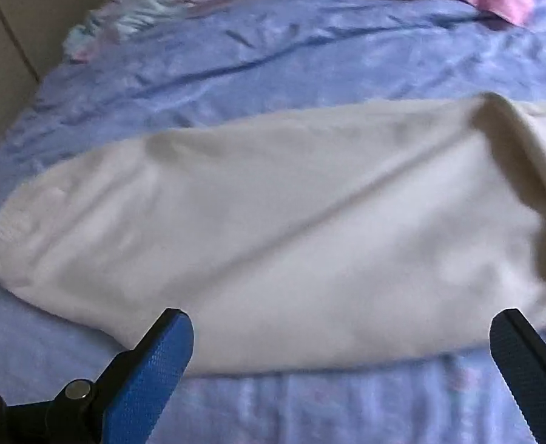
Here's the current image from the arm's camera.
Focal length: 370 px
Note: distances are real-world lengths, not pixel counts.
Distance of the spot at pixel 202,206 relative to the spot at pixel 310,142? No need to be exact. 12 centimetres.
How far into the scene is the spot at pixel 166,297, counting from the camera? No need to be exact. 31 centimetres.
If you measured straight from the spot at pixel 36,80 to the spot at pixel 261,373 with a ruler, what would you get? No need to be exact. 174 centimetres.
Check which of the spot at pixel 310,142 and the spot at pixel 36,80 is farther from the camera. The spot at pixel 36,80.
